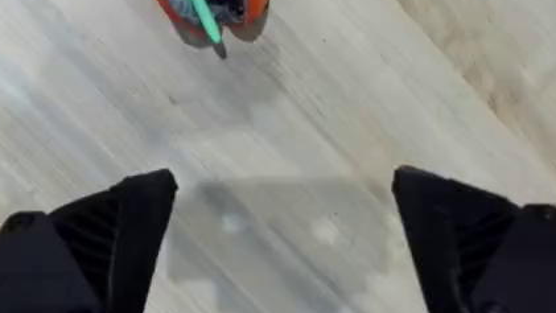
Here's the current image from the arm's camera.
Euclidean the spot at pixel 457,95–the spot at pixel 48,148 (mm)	365
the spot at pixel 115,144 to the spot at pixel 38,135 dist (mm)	62
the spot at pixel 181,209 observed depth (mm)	419
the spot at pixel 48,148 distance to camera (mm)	405
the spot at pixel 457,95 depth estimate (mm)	448
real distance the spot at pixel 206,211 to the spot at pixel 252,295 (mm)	84
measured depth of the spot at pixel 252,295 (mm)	428
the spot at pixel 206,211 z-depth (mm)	422
